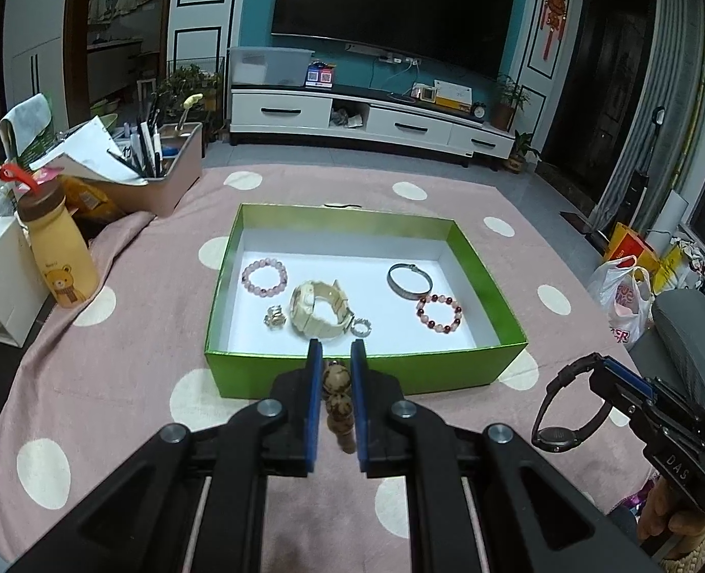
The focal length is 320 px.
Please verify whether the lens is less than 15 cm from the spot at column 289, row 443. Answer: Yes
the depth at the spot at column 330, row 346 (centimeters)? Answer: I'd estimate 30.7 cm.
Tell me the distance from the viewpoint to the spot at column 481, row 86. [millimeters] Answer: Roughly 1919 mm.
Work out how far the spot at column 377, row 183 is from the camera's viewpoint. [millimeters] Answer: The depth is 599 mm.
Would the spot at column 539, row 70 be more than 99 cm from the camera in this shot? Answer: Yes
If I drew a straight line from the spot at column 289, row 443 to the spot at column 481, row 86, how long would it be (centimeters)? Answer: Roughly 263.3 cm in a straight line.
